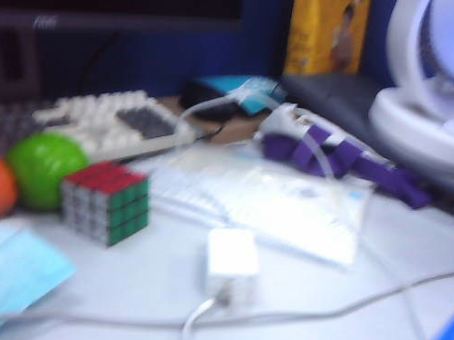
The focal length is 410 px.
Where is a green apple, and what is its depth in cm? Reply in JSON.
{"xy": [40, 160], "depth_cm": 39.8}
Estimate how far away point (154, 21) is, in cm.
54.9
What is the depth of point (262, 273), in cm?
40.3
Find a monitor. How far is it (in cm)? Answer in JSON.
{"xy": [24, 11], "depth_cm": 42.9}
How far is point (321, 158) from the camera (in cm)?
61.1
